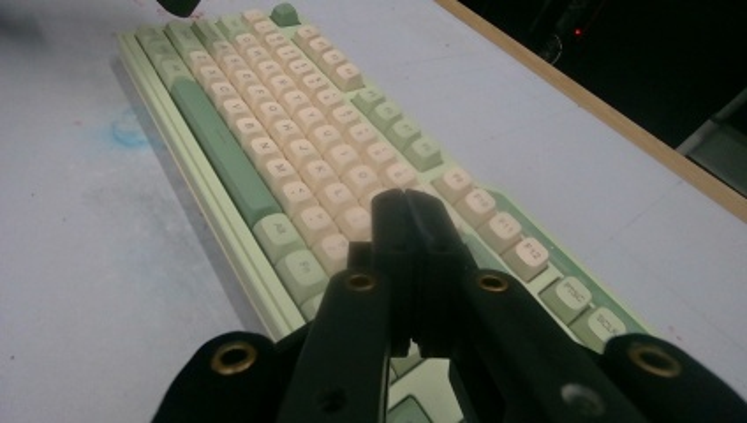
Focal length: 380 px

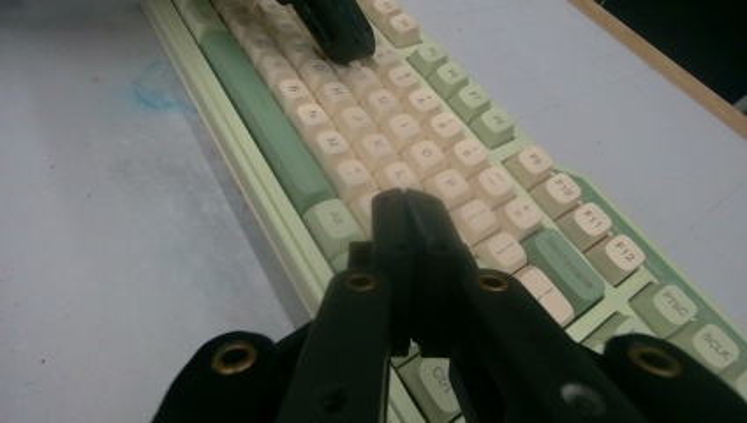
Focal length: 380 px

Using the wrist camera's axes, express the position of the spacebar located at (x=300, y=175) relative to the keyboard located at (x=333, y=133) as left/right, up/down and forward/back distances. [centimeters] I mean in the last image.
1.2 cm to the left, 2.1 cm down and 1.6 cm back

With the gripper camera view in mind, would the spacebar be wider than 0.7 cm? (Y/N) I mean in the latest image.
Y

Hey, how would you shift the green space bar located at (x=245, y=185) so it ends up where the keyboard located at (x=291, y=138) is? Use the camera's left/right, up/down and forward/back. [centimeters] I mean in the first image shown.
1.7 cm to the right, 3.0 cm up and 3.1 cm forward

